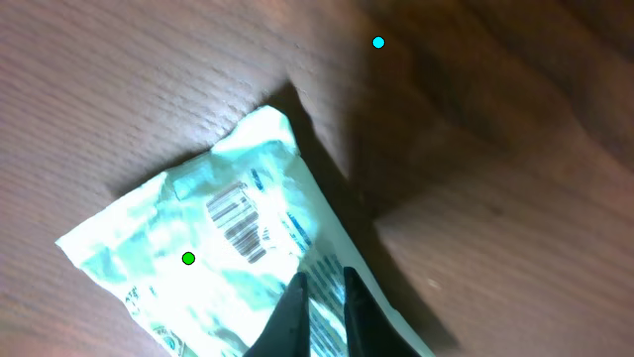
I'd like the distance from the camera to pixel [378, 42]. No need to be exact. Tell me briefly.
Looks like 83 mm.
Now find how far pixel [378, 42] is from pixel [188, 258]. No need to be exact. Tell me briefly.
Somewhere around 80 mm.
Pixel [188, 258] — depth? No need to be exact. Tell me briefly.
Close to 94 mm.
